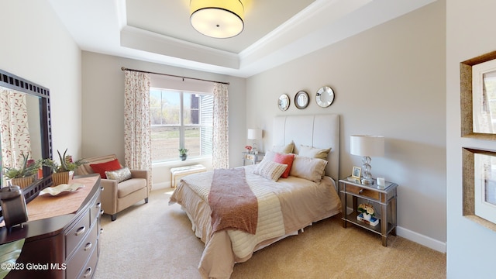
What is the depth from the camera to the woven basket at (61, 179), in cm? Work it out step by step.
Edge pixels: (52, 179), (73, 177)
Actual size across the line of sight ≈ 19.9 cm
Apparent size = sqrt((73 - 52)^2 + (179 - 177)^2) = 21 px
Focal length ≈ 190 px
Distance from the camera = focal length * actual size / apparent size = 190 * 19.9 / 21 = 180.0 cm
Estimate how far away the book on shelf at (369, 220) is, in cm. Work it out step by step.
Edge pixels: (357, 215), (378, 223)
Actual size across the line of sight ≈ 29.2 cm
Apparent size = sqrt((378 - 357)^2 + (223 - 215)^2) = 22 px
Distance from the camera = focal length * actual size / apparent size = 190 * 29.2 / 22 = 252.2 cm
